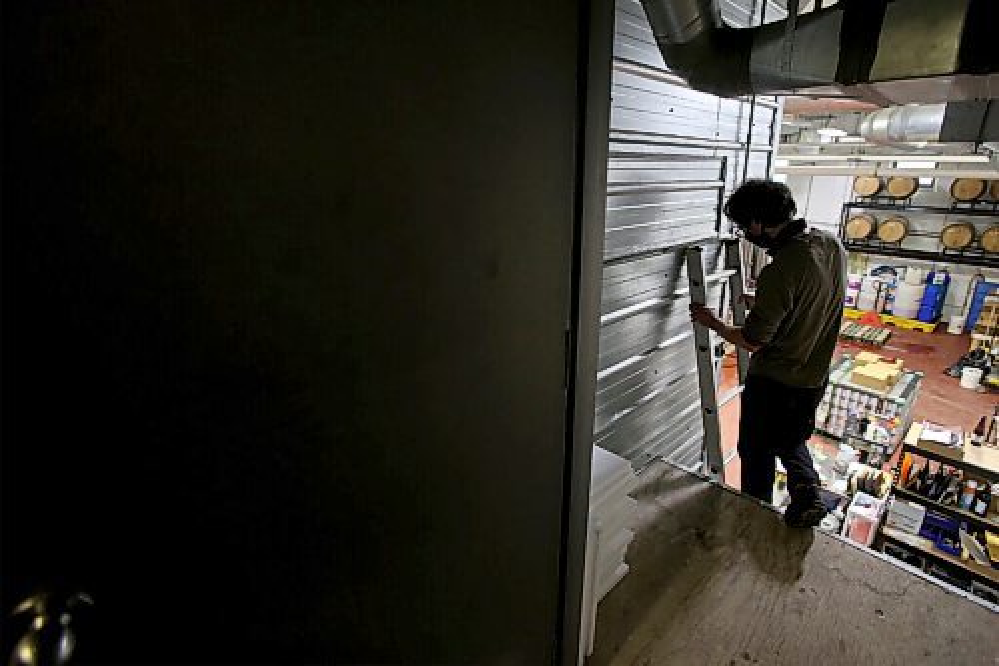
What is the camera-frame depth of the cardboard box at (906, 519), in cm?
357.8
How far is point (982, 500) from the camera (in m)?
3.459
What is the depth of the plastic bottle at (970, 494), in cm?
351.2
